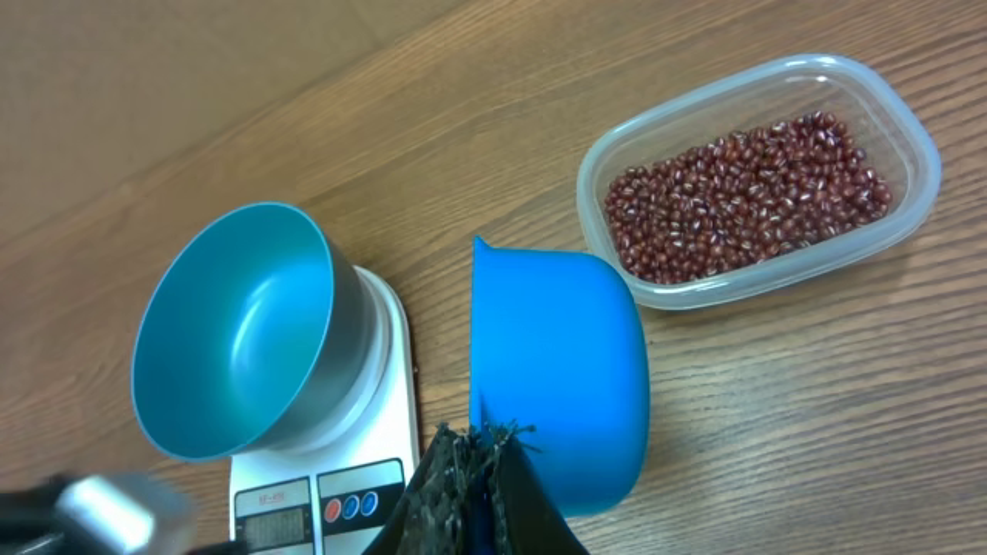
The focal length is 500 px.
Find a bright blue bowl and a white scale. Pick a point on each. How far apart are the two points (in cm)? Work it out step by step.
Bright blue bowl: pixel (258, 316), depth: about 38.7 cm
White scale: pixel (316, 487), depth: about 33.7 cm
Offset across the image: about 12.8 cm
Depth offset = 38.7 - 33.7 = 5.0 cm
Total distance = sqrt(offset across the image^2 + depth offset^2) = sqrt(12.8^2 + 5.0^2) = 13.7 cm
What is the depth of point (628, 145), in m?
0.297
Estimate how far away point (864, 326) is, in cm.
26.8
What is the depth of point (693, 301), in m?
0.246
